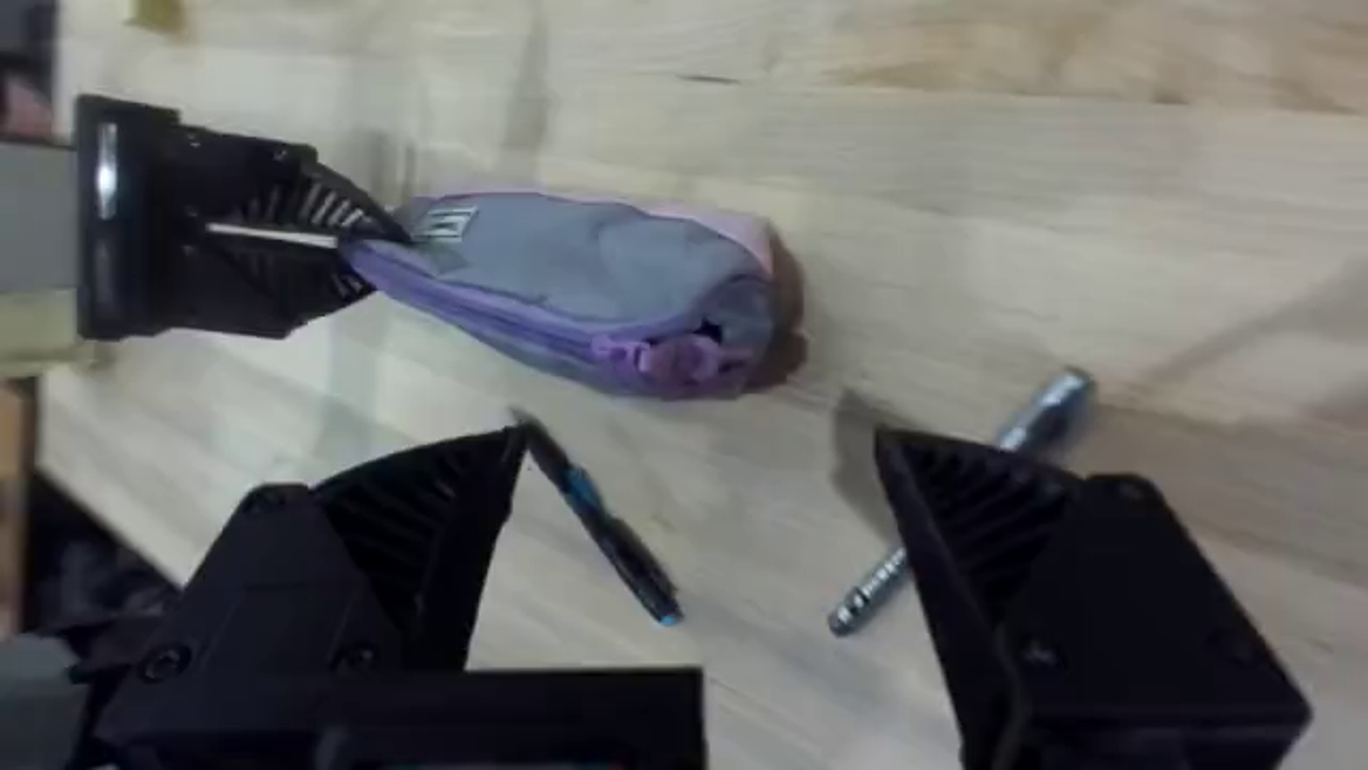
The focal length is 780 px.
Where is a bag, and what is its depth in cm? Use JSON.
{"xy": [614, 289], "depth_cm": 29.6}
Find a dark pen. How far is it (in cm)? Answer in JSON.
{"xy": [629, 557], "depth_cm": 38.8}
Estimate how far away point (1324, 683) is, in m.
0.241
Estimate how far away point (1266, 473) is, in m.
0.248
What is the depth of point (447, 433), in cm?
47.4
